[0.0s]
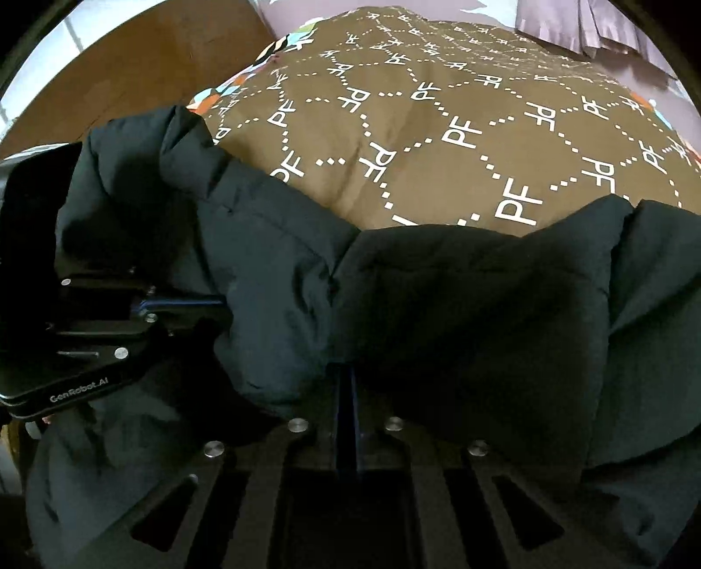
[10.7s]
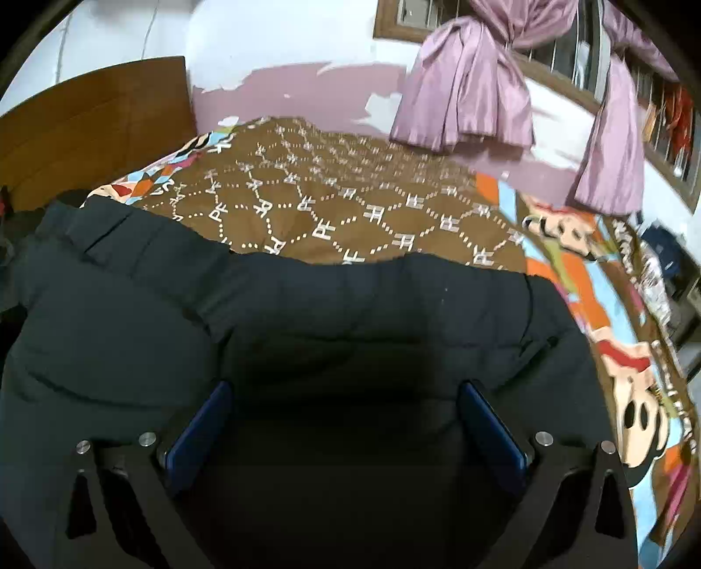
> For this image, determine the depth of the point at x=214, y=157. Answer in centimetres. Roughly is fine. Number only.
58
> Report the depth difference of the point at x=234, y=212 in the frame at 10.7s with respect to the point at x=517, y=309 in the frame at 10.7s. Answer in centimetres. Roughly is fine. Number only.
21
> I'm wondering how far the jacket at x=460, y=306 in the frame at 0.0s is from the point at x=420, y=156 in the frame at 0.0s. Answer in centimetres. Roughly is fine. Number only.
12
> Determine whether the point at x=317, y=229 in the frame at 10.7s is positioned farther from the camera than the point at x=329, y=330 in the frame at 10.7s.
yes
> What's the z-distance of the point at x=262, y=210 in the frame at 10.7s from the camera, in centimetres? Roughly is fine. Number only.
35
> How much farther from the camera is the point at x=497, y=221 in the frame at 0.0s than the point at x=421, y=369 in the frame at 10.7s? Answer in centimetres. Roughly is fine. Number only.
2
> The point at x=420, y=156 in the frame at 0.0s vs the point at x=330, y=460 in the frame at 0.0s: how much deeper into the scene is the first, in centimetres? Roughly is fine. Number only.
9
